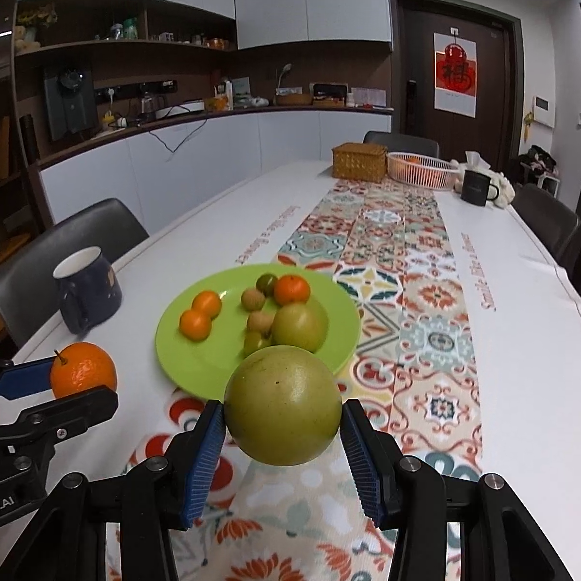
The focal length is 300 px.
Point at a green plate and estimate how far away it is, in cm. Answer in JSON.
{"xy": [201, 367], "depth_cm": 27.8}
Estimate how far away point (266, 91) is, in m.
1.740
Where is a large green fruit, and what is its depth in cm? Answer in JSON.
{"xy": [282, 395], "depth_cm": 9.9}
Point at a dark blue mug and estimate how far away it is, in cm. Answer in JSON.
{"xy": [88, 288], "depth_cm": 31.9}
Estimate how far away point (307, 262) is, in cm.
43.7
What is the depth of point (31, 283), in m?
0.377
